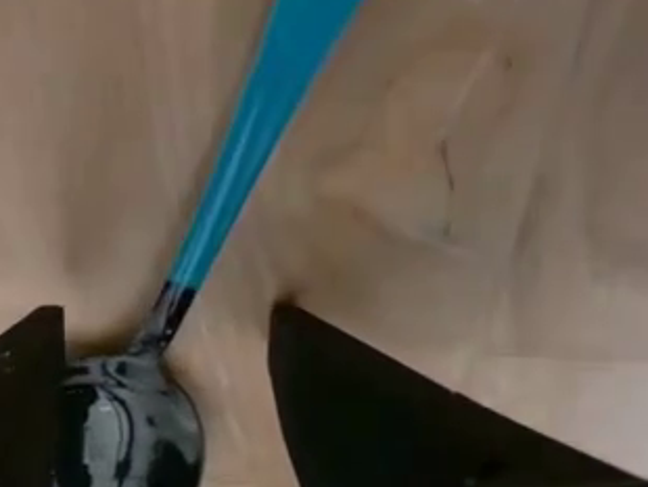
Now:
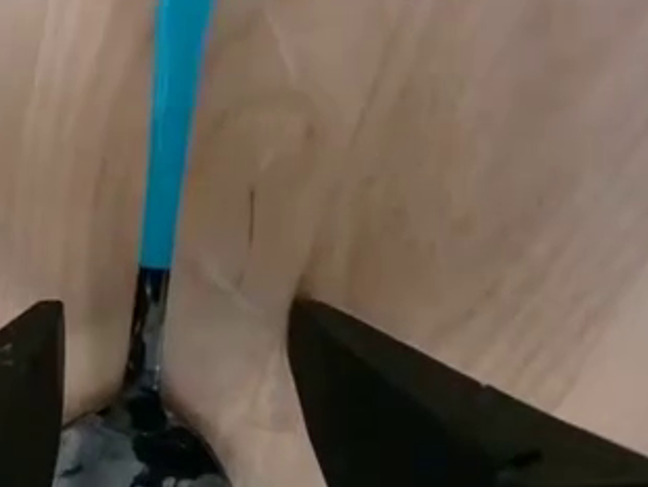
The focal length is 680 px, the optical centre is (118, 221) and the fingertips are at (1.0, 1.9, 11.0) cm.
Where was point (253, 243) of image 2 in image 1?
[455, 192]
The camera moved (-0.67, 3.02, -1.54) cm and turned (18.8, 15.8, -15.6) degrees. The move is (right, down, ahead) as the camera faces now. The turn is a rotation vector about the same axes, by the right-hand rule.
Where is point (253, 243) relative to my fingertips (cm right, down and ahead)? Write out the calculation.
Same point in image 1: (455, 192)
Lens distortion: small
Without the rotation = (455, 192) rotated by (-18.8, -15.8, 15.6) degrees = (224, 477)
Disparity in y = 477 − 243 = 234 px
Pixels from centre = 477 − 221 = 256 px
Depth = (focal length × move down − pixels from centre × move ahead) ÷ disparity = (680 × 3.02 − 256 × (-1.54)) ÷ 234 = (2053.6 − (-394.24)) ÷ 234 = 2447.84 ÷ 234 = 10.5 cm
Right of the camera = (x − centre x) × depth ÷ focal length = (253 − 118) × 10.5 ÷ 680 = 2.1 cm
Down from the camera = (y − centre y) × depth ÷ focal length = (243 − 221) × 10.5 ÷ 680 = 0.3 cm
Offset = (right, down, depth) − fingertips = (2.1, 0.3, 10.5) − (1.0, 1.9, 11.0) = (1.1, -1.6, -0.5) cm
Between the fingers? maybe
